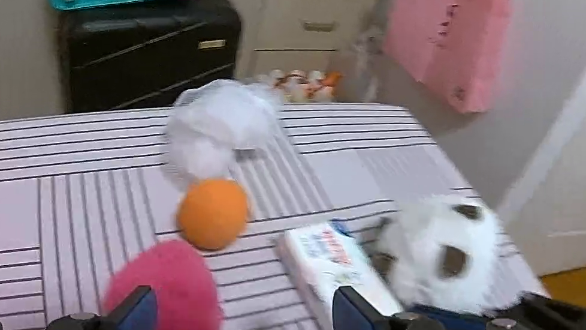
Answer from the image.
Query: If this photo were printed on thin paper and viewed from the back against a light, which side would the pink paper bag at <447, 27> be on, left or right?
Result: left
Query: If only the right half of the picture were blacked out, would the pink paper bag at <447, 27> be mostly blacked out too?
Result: yes
